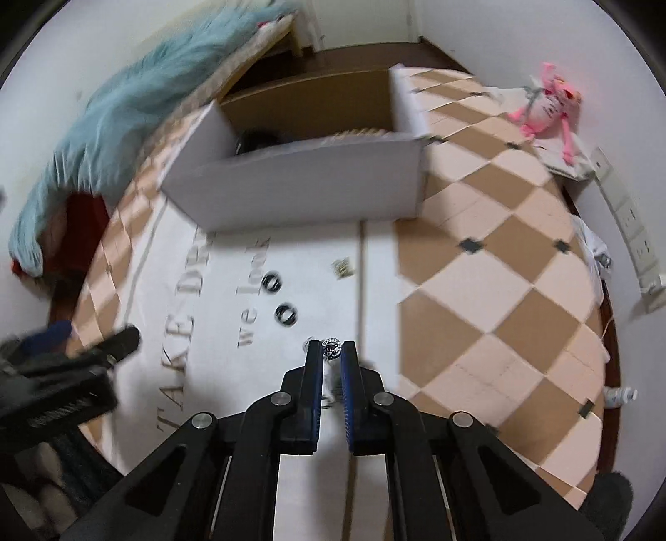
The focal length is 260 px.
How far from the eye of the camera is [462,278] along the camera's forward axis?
0.487 feet

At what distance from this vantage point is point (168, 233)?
0.23 metres

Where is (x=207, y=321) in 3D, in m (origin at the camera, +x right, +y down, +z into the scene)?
(-0.091, 0.028, 0.173)

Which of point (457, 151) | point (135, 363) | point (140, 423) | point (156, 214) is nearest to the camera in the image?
point (140, 423)

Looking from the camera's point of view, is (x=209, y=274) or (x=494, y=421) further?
(x=209, y=274)

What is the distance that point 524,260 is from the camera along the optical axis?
142 mm

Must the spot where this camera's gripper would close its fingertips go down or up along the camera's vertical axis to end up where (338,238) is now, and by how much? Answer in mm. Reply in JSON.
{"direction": "up", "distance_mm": 68}

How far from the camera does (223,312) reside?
0.570 feet

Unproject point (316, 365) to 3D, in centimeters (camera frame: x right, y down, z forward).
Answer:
(-0.6, 3.2, 9.8)

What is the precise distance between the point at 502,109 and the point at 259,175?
1.010ft

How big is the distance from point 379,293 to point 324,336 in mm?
43

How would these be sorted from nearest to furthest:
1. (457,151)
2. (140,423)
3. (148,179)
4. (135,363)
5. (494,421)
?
1. (494,421)
2. (140,423)
3. (135,363)
4. (457,151)
5. (148,179)

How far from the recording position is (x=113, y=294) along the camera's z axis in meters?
0.21

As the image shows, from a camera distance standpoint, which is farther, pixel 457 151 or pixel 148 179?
pixel 148 179

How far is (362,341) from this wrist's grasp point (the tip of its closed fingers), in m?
0.03

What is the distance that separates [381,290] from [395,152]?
8.2 centimetres

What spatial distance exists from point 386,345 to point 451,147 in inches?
7.44

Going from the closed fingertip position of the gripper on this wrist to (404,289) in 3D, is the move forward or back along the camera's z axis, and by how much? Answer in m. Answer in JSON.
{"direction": "forward", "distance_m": 0.025}

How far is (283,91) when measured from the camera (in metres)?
0.18

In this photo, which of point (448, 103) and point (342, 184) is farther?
point (448, 103)

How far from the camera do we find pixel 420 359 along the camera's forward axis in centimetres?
13.6

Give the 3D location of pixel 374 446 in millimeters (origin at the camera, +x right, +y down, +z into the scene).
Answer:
(13, 48, 64)

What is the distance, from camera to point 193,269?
0.647ft

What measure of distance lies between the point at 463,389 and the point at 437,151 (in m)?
0.20

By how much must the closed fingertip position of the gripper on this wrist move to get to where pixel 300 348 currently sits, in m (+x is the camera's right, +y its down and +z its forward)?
(-0.020, 0.003, 0.023)

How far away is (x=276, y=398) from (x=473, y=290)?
0.430ft

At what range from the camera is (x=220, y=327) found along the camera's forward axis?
6.66 inches
